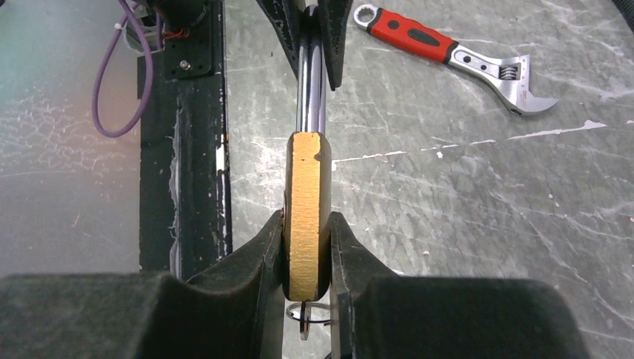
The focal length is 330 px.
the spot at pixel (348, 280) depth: 7.3cm
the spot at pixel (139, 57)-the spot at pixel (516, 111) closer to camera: the spot at pixel (516, 111)
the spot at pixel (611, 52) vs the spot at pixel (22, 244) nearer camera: the spot at pixel (611, 52)
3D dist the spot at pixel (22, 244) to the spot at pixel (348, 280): 55.9cm
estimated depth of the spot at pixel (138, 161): 43.2cm
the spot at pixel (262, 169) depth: 40.5cm
